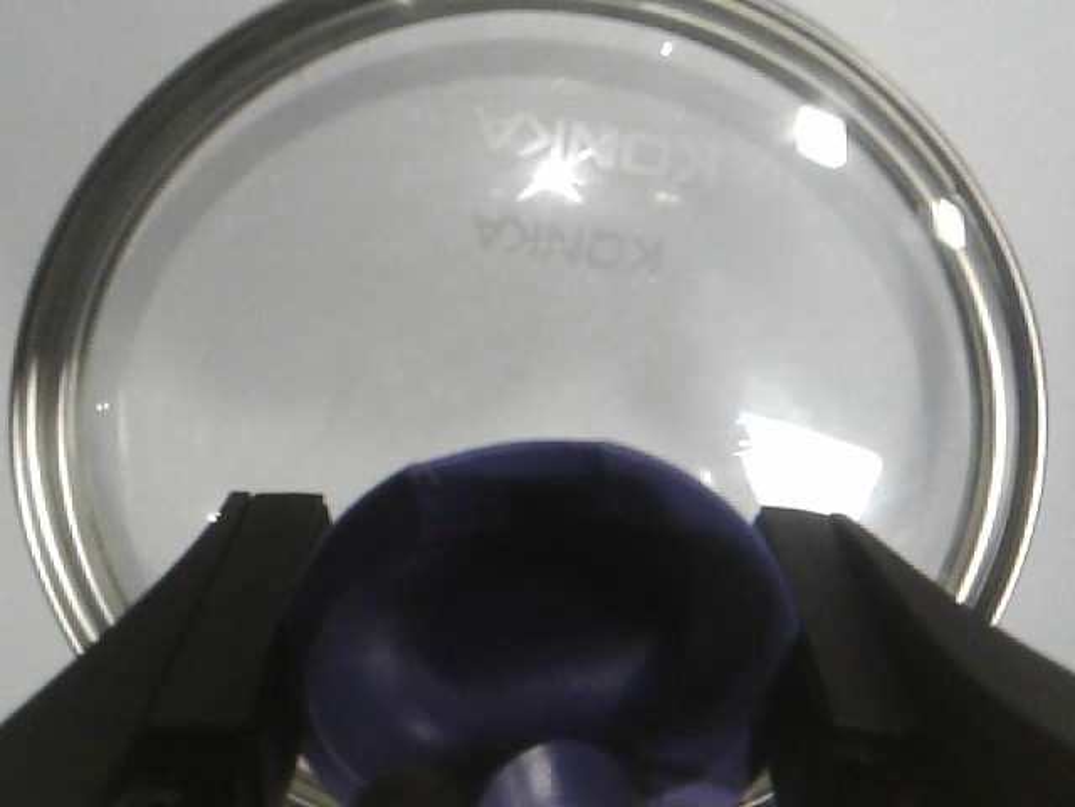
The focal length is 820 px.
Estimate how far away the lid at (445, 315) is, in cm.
13.6
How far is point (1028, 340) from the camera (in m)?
0.140
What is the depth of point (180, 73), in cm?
13.0
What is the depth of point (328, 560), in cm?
9.5
